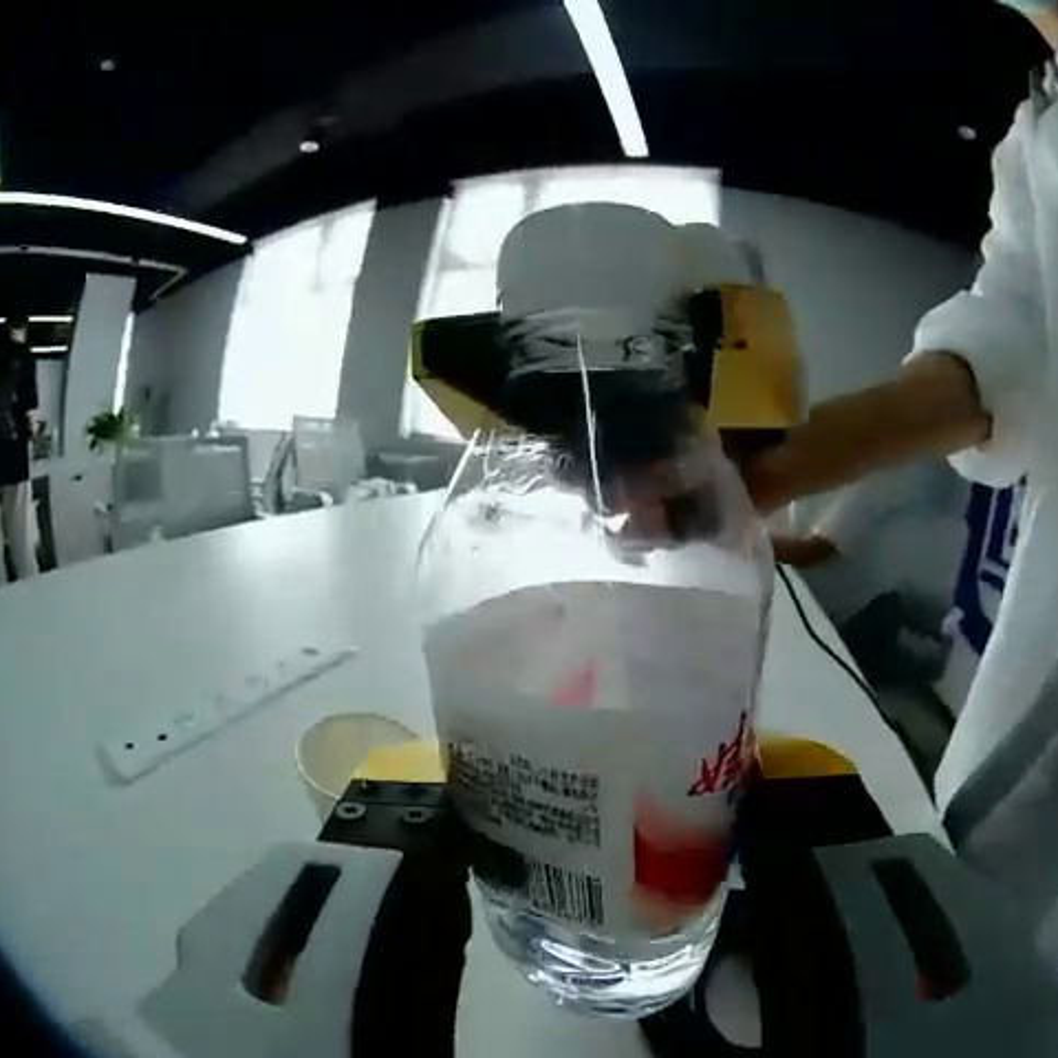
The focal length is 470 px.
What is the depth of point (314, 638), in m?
0.437
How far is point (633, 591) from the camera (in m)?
0.066
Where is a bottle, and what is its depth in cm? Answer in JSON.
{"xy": [596, 578], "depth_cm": 6.7}
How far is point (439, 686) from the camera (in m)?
0.078
